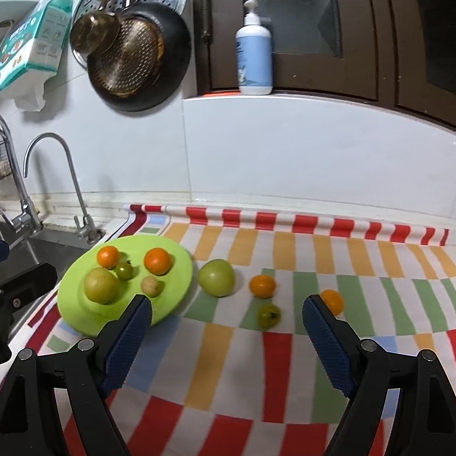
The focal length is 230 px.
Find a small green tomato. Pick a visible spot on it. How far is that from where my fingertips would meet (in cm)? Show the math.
Where the fingertips would meet: pixel (228, 296), depth ≈ 12.9 cm
Small green tomato: pixel (269, 315), depth ≈ 25.2 cm
Ahead = object depth − fingertip depth = 25.2 − 12.9 = 12.3 cm
Right of the fingertips ≈ 4.8 cm
Down from the fingertips ≈ 5.9 cm
Distance = √(ahead² + right² + down²) = √(12.3² + 4.8² + 5.9²) = 14.5 cm
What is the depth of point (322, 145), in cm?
36.1
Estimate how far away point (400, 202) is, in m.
0.371
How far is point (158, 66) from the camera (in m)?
0.300
